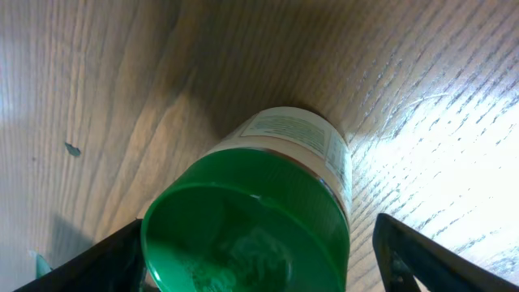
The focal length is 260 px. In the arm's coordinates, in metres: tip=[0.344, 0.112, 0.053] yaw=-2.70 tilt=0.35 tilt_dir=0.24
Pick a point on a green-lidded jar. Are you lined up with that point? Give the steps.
Green-lidded jar: pixel (246, 229)
Spot straight below the gripper: (256, 241)
Error right in the picture ≈ 0.003 m
Error up in the picture ≈ 0.018 m
Picture right, in the arm's axes = (cos(yaw), sin(yaw)) = (cos(-2.70), sin(-2.70)) = (-0.904, -0.427)
Picture up, in the arm's axes = (-sin(yaw), cos(yaw)) = (0.427, -0.904)
Move = error right × picture right + error up × picture up = 0.003 × (-0.904, -0.427) + 0.018 × (0.427, -0.904) = (0.005, -0.018) m
Target = tip + move = (0.344, 0.112) + (0.005, -0.018) = (0.349, 0.094) m
Length of the move = √(0.005² + (-0.018)²) = 0.019 m
Lined up (within 0.02 m)? 0.019 < 0.02, so yes
